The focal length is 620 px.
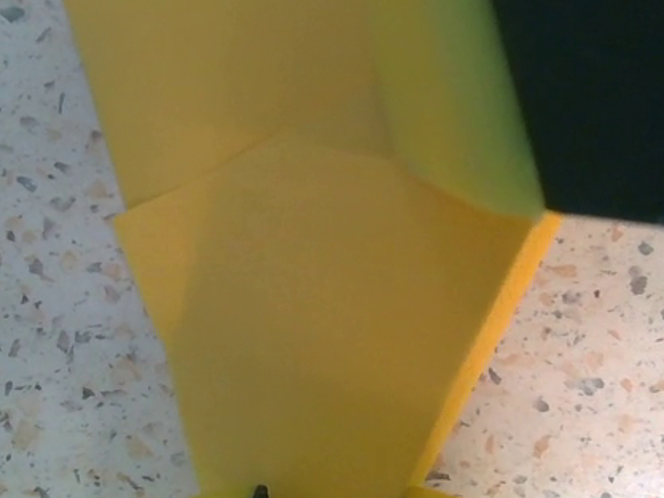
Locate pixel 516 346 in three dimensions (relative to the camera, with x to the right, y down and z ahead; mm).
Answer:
(31, 16, 103)

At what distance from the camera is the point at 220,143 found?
0.335 ft

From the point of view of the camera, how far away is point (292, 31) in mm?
98

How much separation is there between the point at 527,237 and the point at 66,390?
81 mm

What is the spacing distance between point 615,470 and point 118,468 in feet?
0.28

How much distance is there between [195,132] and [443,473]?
0.07 metres

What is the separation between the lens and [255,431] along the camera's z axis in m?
0.10

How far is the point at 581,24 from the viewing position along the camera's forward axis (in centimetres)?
3.7

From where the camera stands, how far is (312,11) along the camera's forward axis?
0.317 feet

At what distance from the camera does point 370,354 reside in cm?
9.3

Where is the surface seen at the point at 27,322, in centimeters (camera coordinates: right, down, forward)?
(-5.4, 1.3, 10.7)

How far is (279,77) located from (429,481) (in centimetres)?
7.0

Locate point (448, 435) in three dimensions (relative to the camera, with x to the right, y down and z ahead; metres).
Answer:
(0.019, 0.031, 0.102)

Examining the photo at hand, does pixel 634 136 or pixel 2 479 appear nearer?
pixel 634 136

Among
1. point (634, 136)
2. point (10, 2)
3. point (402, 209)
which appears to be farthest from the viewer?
point (10, 2)

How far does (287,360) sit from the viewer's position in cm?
9.7

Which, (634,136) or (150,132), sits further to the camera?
(150,132)

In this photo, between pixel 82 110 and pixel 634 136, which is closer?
pixel 634 136

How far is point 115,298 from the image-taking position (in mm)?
107

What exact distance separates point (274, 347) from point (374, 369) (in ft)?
0.05

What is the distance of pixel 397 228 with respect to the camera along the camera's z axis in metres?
0.09

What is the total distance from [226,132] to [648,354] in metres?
0.08

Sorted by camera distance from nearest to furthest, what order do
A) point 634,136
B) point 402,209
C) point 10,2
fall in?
point 634,136
point 402,209
point 10,2
